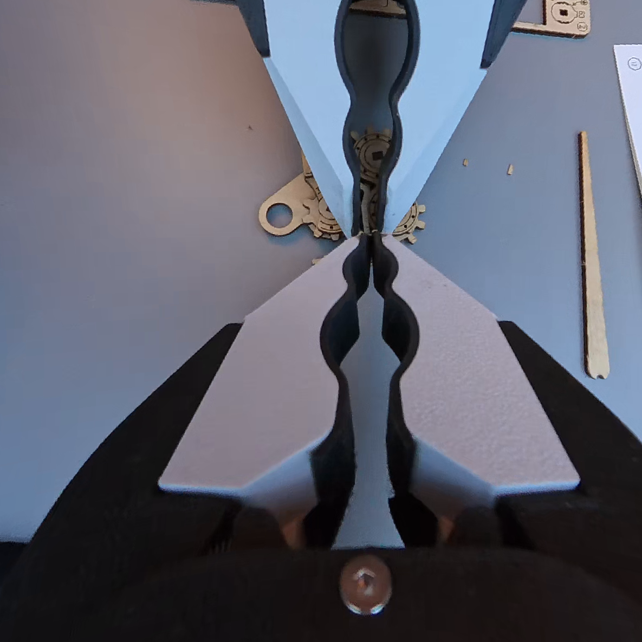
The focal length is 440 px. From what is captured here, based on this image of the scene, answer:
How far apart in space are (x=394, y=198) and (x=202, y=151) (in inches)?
3.40

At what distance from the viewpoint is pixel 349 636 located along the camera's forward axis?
0.050 m

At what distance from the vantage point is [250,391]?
84 millimetres

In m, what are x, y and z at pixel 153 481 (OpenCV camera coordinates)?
(-0.024, 0.023, 0.071)

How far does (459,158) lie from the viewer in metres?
0.173

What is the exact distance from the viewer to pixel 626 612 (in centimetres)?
4.7

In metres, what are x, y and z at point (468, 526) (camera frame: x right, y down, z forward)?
(0.020, 0.027, 0.060)

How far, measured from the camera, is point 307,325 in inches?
3.82

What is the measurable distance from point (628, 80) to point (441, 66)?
0.127m

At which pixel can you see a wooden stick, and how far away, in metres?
[593, 255], 0.166 metres

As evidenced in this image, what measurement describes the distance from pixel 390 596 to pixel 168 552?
0.029 meters

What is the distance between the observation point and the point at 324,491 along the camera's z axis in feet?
0.262

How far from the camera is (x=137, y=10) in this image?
0.593 ft

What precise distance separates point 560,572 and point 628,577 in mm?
11

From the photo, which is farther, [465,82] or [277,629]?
[465,82]

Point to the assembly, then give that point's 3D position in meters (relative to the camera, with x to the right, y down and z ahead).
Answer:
(286,216), at (-0.012, -0.043, 0.175)

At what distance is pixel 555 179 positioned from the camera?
0.171m
